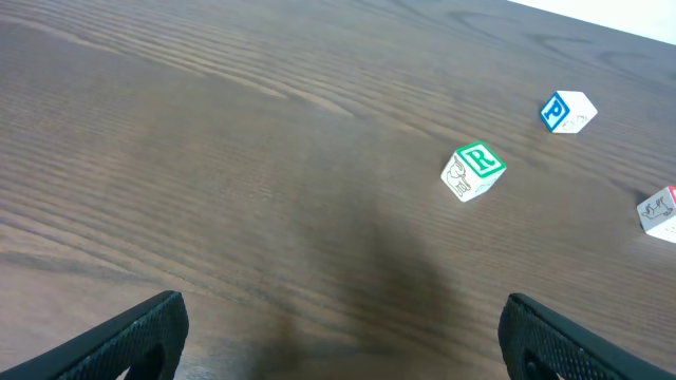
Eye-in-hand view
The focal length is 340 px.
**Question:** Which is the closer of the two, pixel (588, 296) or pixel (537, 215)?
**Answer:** pixel (588, 296)

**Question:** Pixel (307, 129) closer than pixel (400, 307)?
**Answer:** No.

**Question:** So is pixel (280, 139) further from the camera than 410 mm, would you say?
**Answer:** No.

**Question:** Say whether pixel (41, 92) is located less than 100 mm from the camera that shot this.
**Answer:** No.

